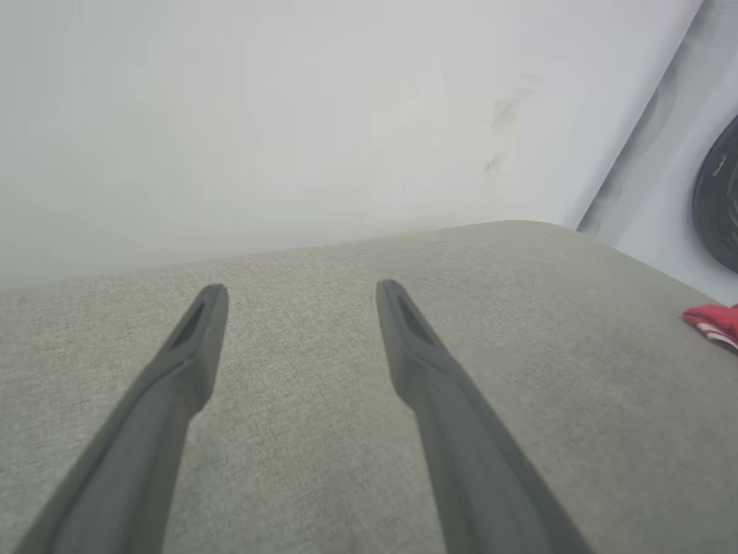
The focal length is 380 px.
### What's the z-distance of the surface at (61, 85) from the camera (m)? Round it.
0.28 m.

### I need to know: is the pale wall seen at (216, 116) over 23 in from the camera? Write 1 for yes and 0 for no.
0

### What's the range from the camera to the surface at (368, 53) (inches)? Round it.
18 in.

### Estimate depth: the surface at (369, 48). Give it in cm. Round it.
44 cm.

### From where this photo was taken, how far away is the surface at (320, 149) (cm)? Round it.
47 cm.

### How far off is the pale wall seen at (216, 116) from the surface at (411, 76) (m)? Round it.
0.27 m.

